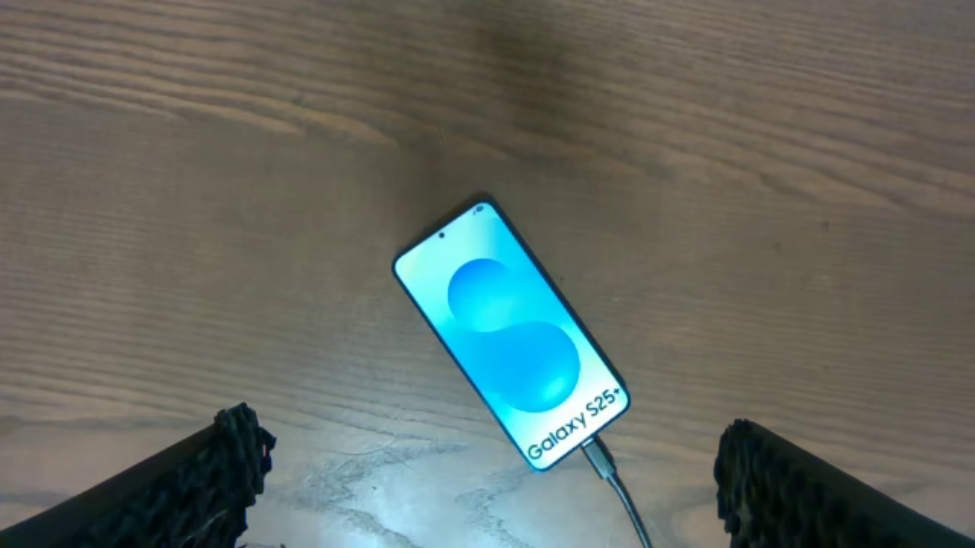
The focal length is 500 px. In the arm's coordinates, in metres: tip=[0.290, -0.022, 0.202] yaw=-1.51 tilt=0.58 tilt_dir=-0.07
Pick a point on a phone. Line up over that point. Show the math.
Phone: pixel (503, 320)
Going straight down, the gripper lands at: (460, 371)
Offset right in the picture ~ 0.025 m
Offset up in the picture ~ 0.031 m
Picture right, in the arm's axes = (cos(yaw), sin(yaw)) = (cos(-1.51), sin(-1.51)) = (0.061, -0.998)
Picture up, in the arm's axes = (-sin(yaw), cos(yaw)) = (0.998, 0.061)
Move = offset right * picture right + offset up * picture up = 0.025 * (0.061, -0.998) + 0.031 * (0.998, 0.061) = (0.032, -0.023) m
Goal = tip + move = (0.290, -0.022) + (0.032, -0.023) = (0.322, -0.045) m
Length of the move = sqrt(0.032**2 + (-0.023)**2) = 0.039 m
Already lined up (within 0.02 m)? 0.039 >= 0.02, so no
